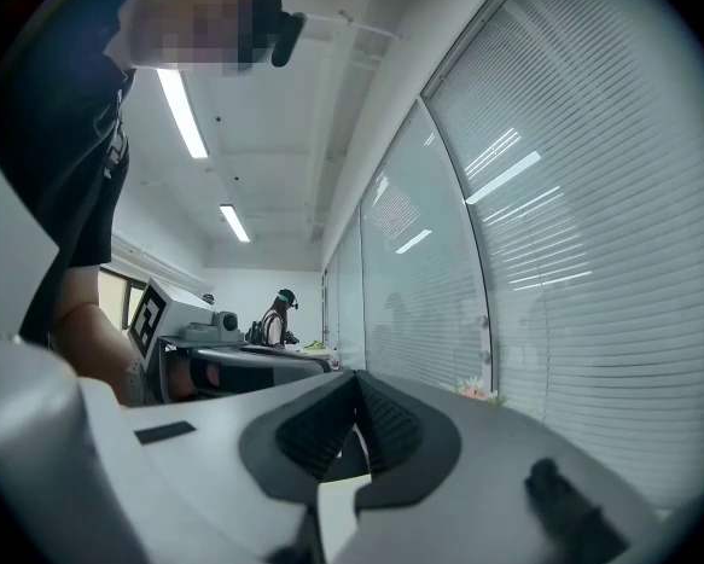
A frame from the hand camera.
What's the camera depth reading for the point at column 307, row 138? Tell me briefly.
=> I'd say 7.0 feet.
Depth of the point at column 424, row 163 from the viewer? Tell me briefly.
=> Close to 2.6 feet.
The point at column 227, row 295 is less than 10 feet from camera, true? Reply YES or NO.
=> NO
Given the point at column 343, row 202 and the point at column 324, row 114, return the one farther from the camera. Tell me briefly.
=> The point at column 343, row 202 is further away.
